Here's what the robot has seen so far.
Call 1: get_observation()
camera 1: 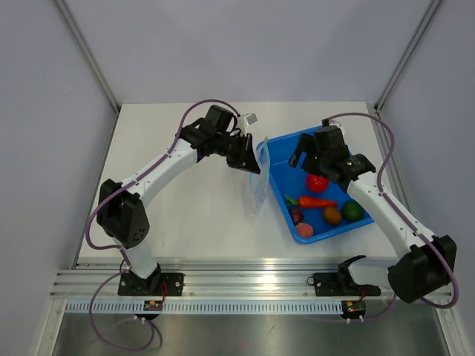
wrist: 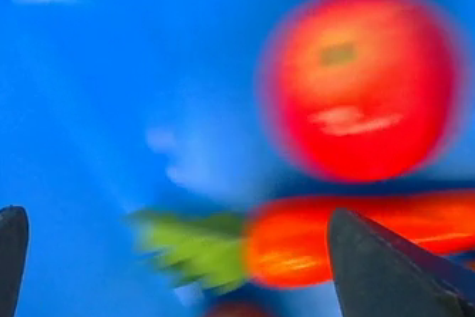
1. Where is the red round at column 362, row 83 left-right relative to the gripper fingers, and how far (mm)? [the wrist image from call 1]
70 mm to the right
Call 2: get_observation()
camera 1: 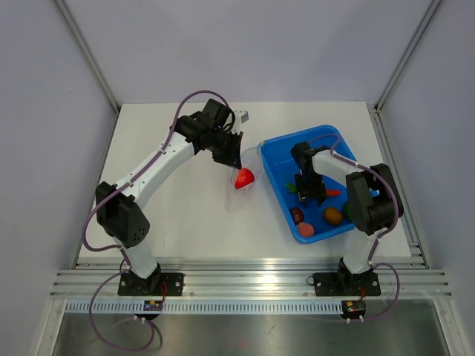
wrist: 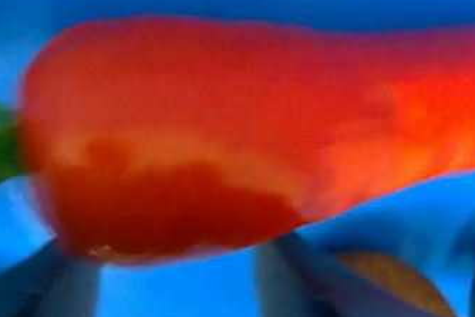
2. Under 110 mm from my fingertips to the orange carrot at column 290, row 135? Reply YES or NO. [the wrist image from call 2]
YES
